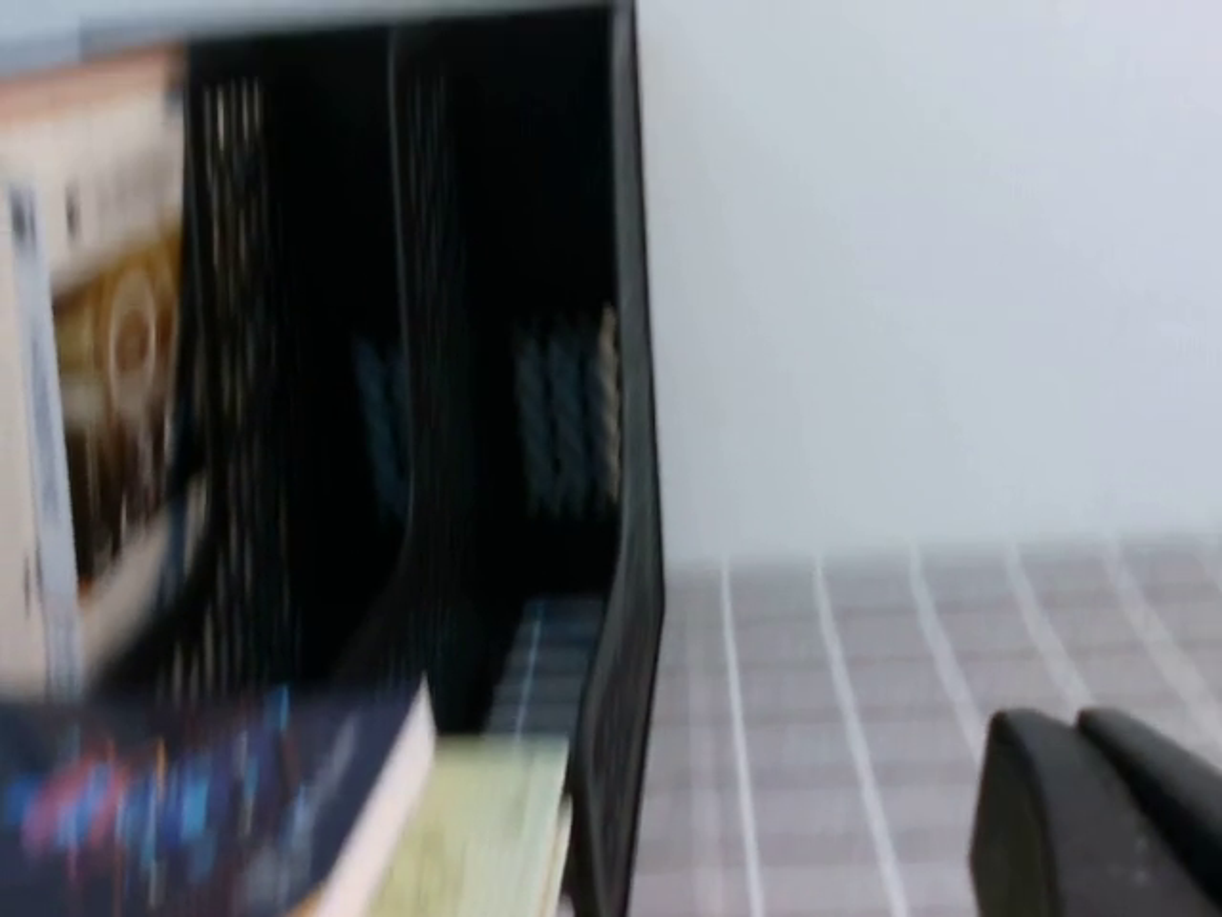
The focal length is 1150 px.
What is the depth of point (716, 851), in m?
0.44
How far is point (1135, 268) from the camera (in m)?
0.58
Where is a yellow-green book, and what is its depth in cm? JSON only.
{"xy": [482, 841], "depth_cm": 29.1}
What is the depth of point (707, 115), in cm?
54.9
